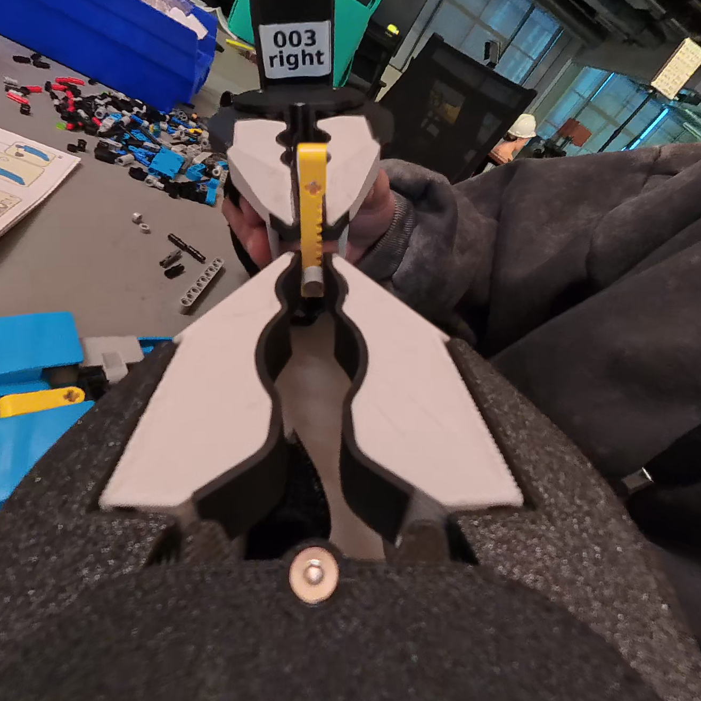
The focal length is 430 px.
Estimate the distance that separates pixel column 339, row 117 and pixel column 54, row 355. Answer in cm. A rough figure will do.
16 cm
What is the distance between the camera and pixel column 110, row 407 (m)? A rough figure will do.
0.08 m
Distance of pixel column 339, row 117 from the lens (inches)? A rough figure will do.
8 in
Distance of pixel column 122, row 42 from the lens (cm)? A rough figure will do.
41 cm
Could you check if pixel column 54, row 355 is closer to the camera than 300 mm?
yes
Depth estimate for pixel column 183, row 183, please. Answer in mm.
366 mm
